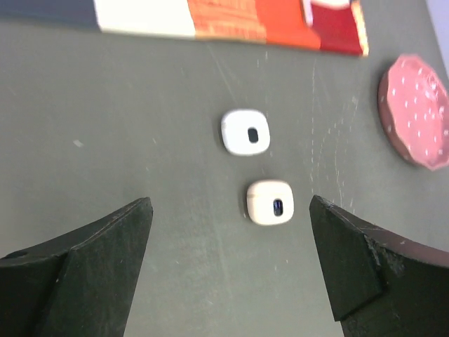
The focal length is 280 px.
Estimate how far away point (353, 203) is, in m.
0.368
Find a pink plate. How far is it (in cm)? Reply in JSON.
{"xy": [417, 112], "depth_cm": 46.8}
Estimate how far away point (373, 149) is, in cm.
40.7
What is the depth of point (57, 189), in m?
0.213
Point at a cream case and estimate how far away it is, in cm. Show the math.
Location: (271, 201)
Edge pixels: (246, 202), (293, 202)
Span in pixels = 293 - 246 = 47 px
Actual span ≈ 5.1 cm
Depth = focal length × actual span / span in pixels = 280 × 5.1 / 47 = 30.4 cm
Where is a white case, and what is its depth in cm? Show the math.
Location: (245, 131)
Edge pixels: (245, 109), (245, 155)
Span in pixels = 155 - 109 = 46 px
Actual span ≈ 4.7 cm
Depth = focal length × actual span / span in pixels = 280 × 4.7 / 46 = 28.6 cm
